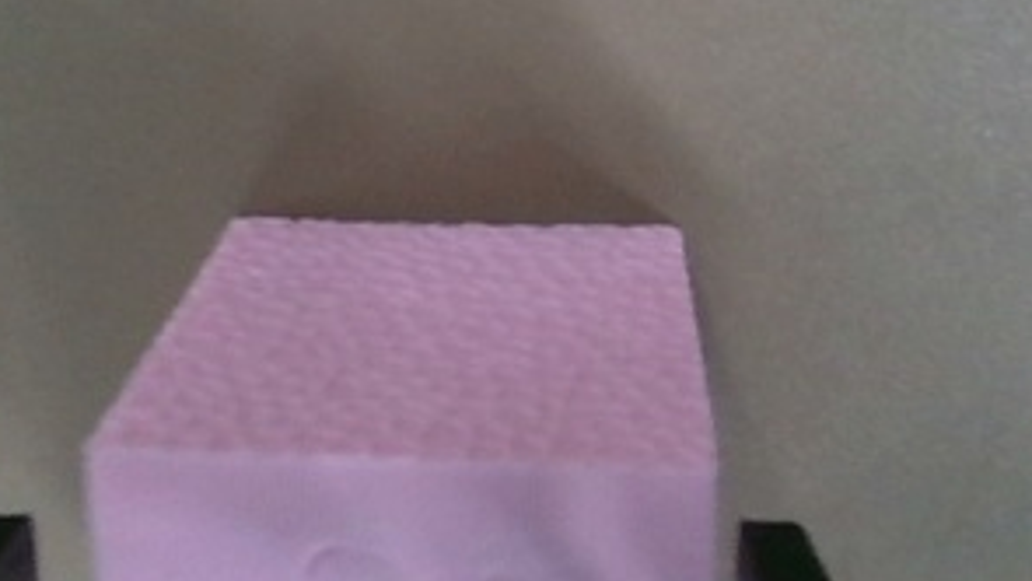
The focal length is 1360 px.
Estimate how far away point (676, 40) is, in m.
0.171
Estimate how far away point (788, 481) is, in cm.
18.7
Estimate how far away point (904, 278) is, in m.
0.177
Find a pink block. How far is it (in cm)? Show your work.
Location: (400, 470)
Edge pixels: (99, 572), (711, 572)
Size in the image = 711 − 99 = 612 px
True size ≈ 5.7 cm
Depth = focal length × true size / size in the image = 1360 × 5.7 / 612 = 12.7 cm
